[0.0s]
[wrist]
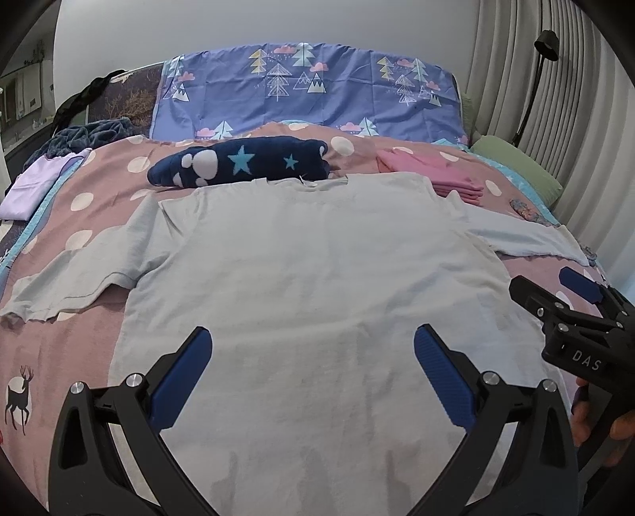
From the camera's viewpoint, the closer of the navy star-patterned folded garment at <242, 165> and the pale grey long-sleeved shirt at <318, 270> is the pale grey long-sleeved shirt.
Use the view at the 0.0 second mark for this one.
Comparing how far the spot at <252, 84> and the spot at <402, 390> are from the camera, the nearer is the spot at <402, 390>.
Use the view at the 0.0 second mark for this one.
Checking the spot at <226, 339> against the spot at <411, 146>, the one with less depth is the spot at <226, 339>.
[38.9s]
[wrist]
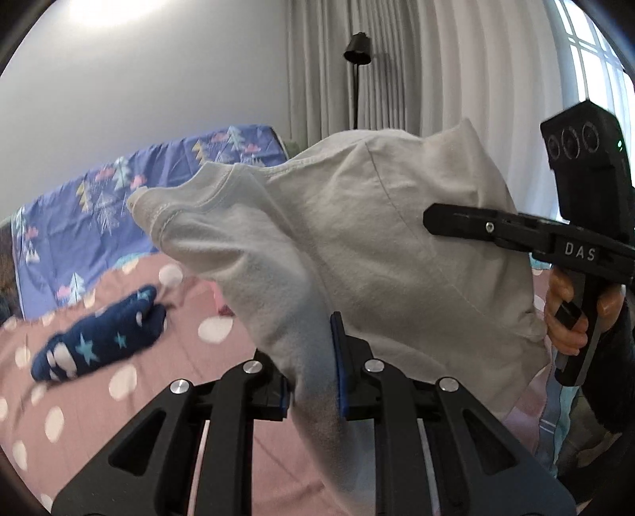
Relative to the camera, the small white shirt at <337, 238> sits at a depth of 150 mm.
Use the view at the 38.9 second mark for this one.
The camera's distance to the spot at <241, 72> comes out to 1089 mm.
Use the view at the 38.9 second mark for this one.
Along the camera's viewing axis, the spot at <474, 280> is 128 mm out.
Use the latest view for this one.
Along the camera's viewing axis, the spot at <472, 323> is 128 mm out.
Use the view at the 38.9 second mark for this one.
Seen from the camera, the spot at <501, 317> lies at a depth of 120 mm.
